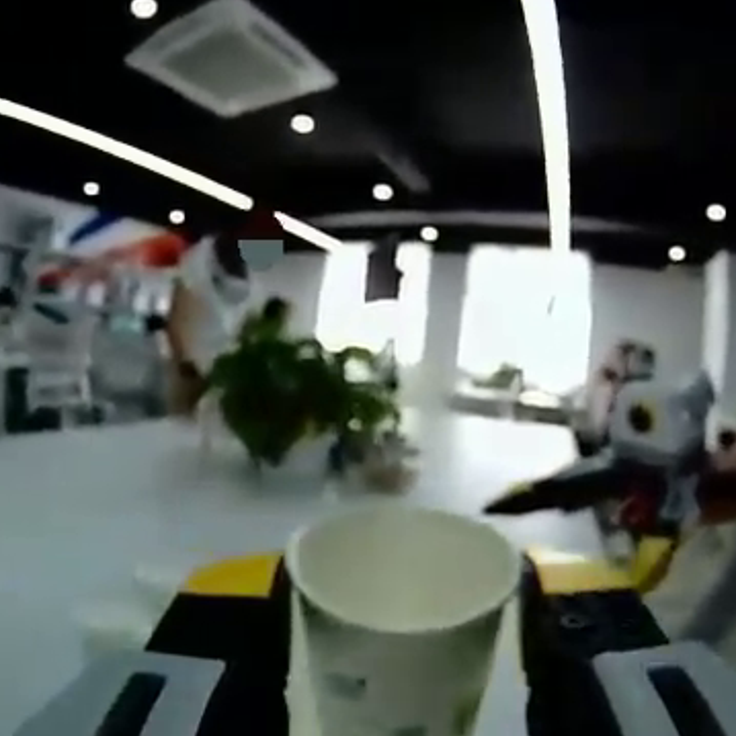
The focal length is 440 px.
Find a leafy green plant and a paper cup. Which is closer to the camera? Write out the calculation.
Leafy green plant: at (288, 390), depth ≈ 72.3 cm
Paper cup: at (404, 589), depth ≈ 11.6 cm
Depths: 11.6 < 72.3
Answer: paper cup
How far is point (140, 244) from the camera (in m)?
5.046
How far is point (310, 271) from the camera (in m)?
6.213
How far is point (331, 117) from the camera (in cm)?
316.2
